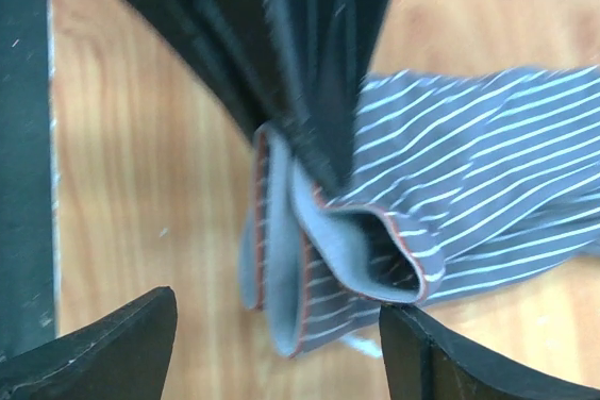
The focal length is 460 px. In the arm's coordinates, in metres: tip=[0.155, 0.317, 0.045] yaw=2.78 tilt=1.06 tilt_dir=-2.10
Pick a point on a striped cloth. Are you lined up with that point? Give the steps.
Striped cloth: pixel (532, 166)
Spot straight below the gripper: (276, 301)
Error right in the image ≈ 0.110 m
Error up in the image ≈ 0.057 m
Image right, in the arm's axes = (cos(yaw), sin(yaw)) = (cos(2.78), sin(2.78)) = (-0.935, 0.354)
Image up, in the arm's axes = (-sin(yaw), cos(yaw)) = (-0.354, -0.935)
Move = error right × image right + error up × image up = 0.110 × (-0.935, 0.354) + 0.057 × (-0.354, -0.935) = (-0.123, -0.014) m
Goal = tip + move = (0.155, 0.317) + (-0.123, -0.014) = (0.032, 0.303) m
Length of the move = √((-0.123)² + (-0.014)²) = 0.124 m
Lined up (within 0.02 m)? 0.124 ≥ 0.02, so no
